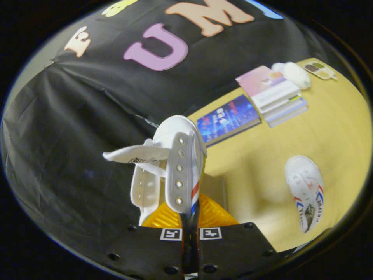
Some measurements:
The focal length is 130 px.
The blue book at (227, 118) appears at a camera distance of 46.5 centimeters.
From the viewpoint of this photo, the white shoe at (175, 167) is 11.1 centimeters away.
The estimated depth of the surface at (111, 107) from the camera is 71.1 centimeters.
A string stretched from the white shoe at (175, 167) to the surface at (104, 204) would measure 63.8 centimeters.
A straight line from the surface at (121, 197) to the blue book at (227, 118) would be 67.9 centimeters long.
